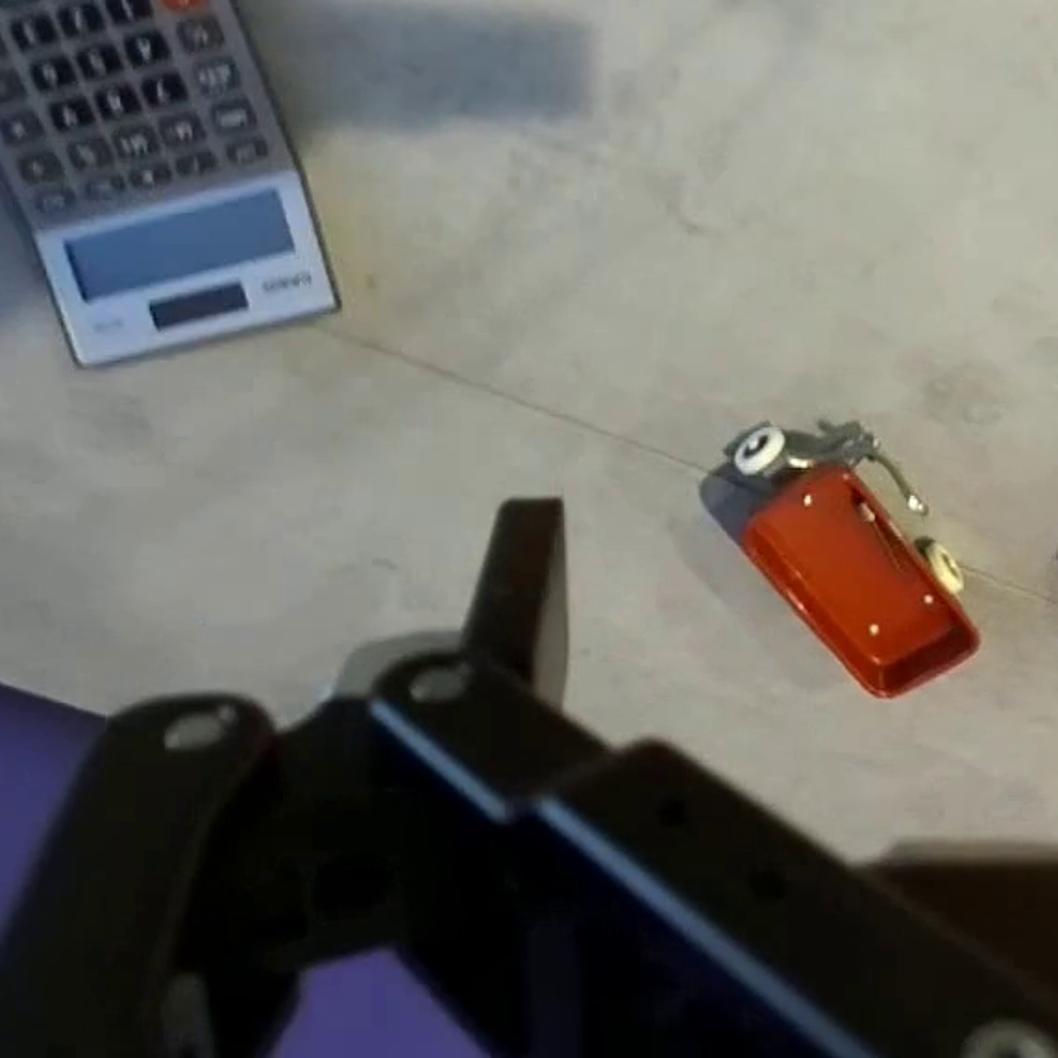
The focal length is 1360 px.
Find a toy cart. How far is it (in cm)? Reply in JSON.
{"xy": [868, 583], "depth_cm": 52.2}
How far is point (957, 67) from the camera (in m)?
0.452
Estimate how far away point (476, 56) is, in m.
0.457
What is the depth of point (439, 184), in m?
0.478
